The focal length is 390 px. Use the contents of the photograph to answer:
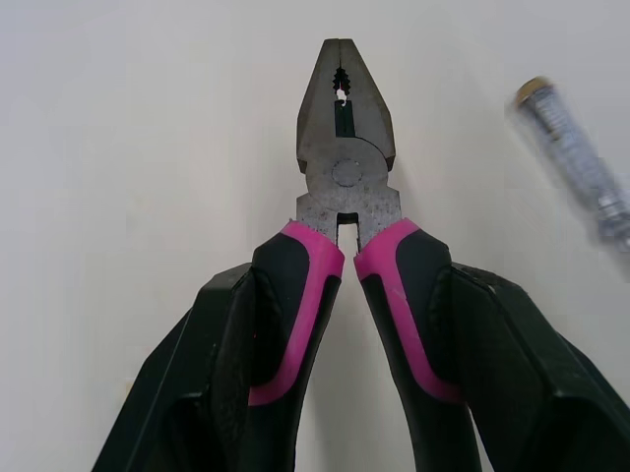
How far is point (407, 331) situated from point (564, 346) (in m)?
0.027

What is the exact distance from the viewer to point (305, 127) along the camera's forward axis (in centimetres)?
10.9

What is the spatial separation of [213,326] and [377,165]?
6.2cm

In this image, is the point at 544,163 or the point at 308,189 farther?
the point at 544,163

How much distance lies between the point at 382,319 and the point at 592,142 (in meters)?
0.140

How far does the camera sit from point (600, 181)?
0.146 m

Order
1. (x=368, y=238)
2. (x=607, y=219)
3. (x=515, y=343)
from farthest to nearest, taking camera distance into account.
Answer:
(x=607, y=219)
(x=368, y=238)
(x=515, y=343)

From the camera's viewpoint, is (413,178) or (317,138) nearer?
(317,138)

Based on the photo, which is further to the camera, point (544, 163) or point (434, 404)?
point (544, 163)

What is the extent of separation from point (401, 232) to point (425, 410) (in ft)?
0.126

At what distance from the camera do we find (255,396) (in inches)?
3.02

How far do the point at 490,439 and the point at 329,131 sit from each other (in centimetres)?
8.1

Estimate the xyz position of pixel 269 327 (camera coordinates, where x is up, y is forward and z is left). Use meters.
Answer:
(-0.019, 0.081, 0.010)

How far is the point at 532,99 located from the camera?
15.6 cm

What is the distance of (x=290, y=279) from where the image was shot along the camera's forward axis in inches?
3.38

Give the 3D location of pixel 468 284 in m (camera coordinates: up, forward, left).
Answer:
(-0.009, 0.074, -0.029)

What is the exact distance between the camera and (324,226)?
0.318ft

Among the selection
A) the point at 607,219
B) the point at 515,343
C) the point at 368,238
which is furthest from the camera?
the point at 607,219

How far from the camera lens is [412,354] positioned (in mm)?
77

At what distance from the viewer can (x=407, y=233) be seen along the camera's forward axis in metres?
0.091

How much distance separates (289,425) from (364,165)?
0.065 m

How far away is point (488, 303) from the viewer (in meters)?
0.068

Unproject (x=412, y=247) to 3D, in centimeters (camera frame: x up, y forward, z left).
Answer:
(-0.2, 8.9, -2.1)
